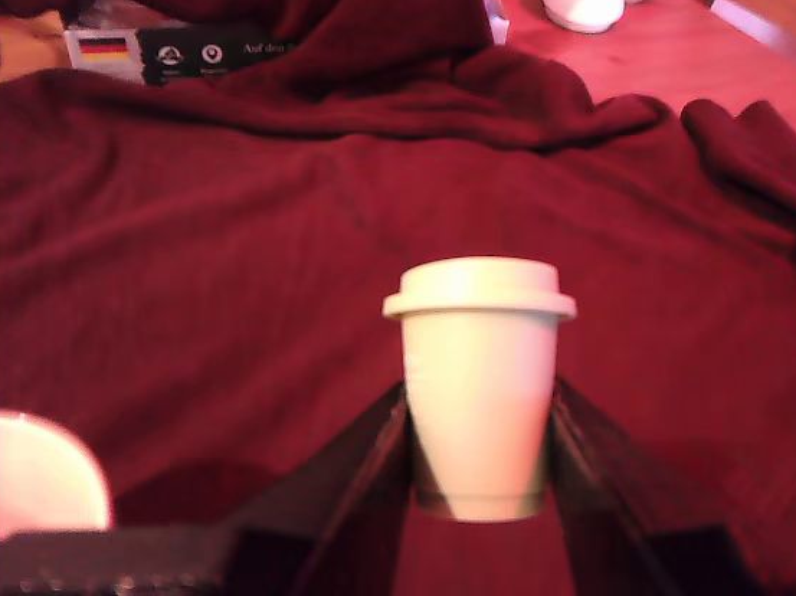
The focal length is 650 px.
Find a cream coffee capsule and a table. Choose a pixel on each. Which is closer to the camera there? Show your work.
Cream coffee capsule: pixel (480, 389), depth ≈ 10.5 cm
Table: pixel (245, 265), depth ≈ 34.2 cm
Compare the depths: 10.5 < 34.2
Closer to the camera: cream coffee capsule
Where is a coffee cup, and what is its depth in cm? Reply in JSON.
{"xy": [36, 474], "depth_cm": 19.7}
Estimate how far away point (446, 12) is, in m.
0.437
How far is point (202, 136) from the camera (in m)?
0.413
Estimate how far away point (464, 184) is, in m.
0.420
